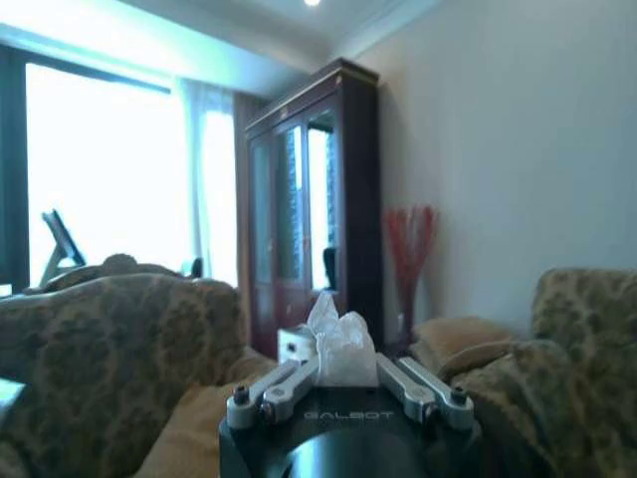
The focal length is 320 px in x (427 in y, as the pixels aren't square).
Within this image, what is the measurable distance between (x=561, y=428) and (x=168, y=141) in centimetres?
367.0

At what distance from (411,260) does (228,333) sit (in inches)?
51.57

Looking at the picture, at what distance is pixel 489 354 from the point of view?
5.033ft

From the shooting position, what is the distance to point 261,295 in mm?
3438

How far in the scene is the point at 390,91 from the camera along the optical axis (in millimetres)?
2563

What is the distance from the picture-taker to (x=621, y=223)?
150.9cm

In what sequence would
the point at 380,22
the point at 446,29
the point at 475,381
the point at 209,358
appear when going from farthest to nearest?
the point at 380,22
the point at 446,29
the point at 209,358
the point at 475,381

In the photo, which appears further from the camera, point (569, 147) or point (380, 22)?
point (380, 22)

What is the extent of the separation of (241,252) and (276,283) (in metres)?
0.696

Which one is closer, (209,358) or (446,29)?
(209,358)

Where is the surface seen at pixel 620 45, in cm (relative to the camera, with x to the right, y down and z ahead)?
(141.5, -70.0, 151.1)

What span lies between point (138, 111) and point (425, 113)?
283.9 centimetres

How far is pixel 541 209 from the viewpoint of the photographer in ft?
5.788

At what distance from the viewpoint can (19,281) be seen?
271.5cm

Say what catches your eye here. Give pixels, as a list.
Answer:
- crumpled white paper wad (341, 351)

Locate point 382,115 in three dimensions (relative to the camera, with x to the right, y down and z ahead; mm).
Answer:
(508, -787, 2631)

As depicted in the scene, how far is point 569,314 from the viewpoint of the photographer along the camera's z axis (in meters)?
1.412

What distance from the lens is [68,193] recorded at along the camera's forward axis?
116.13 inches
